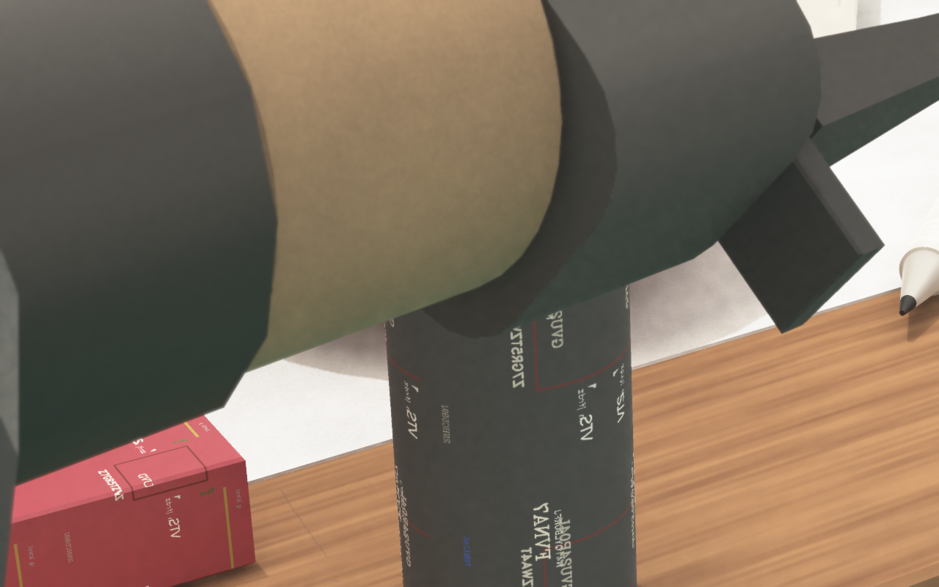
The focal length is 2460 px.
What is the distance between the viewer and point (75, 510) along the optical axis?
56.3 centimetres

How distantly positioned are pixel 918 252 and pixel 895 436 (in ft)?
0.284

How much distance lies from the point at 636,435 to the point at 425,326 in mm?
145

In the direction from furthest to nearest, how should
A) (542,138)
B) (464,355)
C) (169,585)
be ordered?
(169,585), (464,355), (542,138)

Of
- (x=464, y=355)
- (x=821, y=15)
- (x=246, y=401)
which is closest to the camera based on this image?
(x=464, y=355)

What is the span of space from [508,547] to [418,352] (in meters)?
0.047

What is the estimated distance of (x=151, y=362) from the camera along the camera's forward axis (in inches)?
11.54

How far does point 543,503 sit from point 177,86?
0.820 ft

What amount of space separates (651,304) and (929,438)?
0.359ft

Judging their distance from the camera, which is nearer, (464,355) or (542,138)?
(542,138)

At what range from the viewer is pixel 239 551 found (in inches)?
23.13

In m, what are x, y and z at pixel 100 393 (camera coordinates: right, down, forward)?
(-0.043, 0.012, 0.290)

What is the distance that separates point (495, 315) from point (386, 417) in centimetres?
30.2

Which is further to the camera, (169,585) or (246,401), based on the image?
(246,401)

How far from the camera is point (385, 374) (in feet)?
2.237

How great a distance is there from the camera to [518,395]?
51.2 cm

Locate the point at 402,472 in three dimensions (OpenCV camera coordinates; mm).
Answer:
(-15, 39, 538)

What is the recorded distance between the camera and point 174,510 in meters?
0.575

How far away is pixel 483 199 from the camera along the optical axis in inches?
12.89

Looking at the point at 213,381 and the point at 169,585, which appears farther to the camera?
the point at 169,585

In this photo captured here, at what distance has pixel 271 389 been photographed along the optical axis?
677 millimetres

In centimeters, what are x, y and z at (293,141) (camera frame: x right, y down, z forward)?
(-2.2, -1.9, 30.2)

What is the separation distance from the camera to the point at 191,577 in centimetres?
58.4
